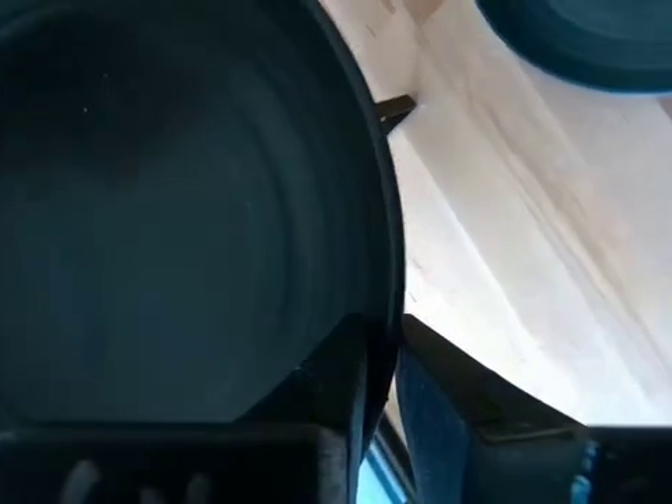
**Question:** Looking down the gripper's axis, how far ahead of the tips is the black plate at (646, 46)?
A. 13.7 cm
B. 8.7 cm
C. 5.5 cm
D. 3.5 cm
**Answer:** A.

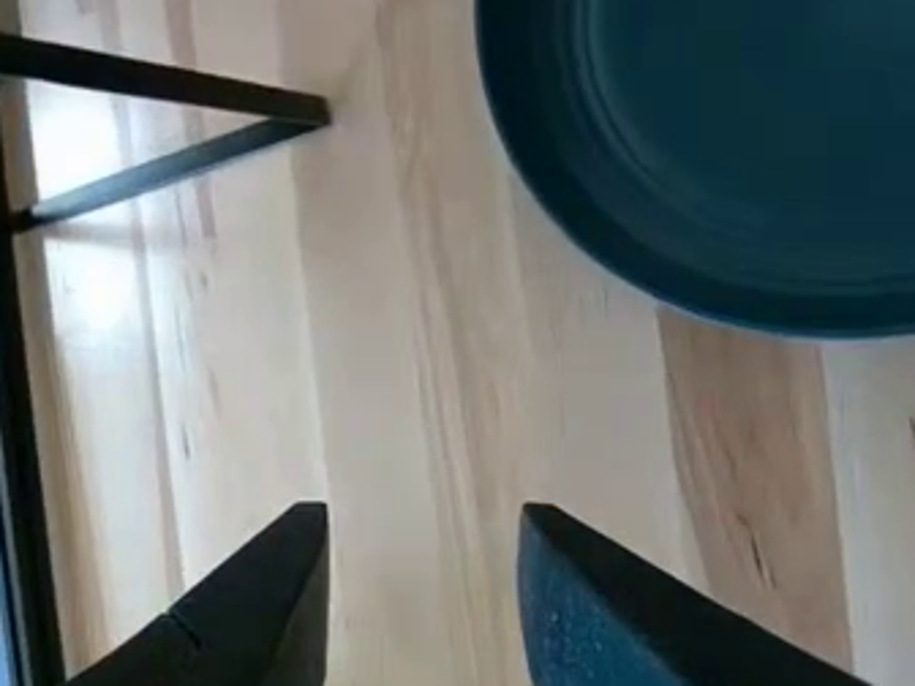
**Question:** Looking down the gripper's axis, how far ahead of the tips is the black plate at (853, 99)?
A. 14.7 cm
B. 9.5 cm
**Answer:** A.

